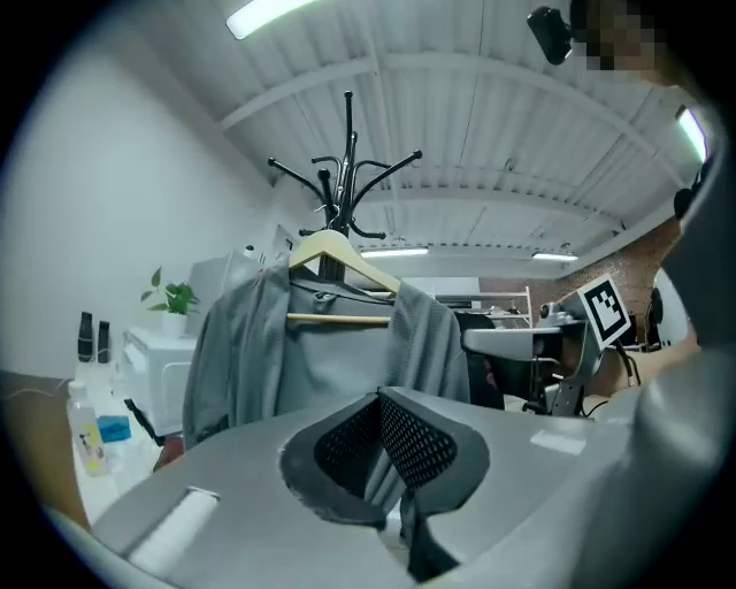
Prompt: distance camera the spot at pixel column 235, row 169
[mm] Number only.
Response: 1144

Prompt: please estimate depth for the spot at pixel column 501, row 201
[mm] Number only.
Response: 1669

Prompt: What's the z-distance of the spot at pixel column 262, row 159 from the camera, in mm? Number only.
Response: 1444

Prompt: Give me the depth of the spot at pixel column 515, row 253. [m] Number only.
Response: 2.902

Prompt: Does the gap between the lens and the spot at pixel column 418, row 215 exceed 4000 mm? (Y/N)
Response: N.

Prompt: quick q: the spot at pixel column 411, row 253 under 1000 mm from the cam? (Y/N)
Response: N.

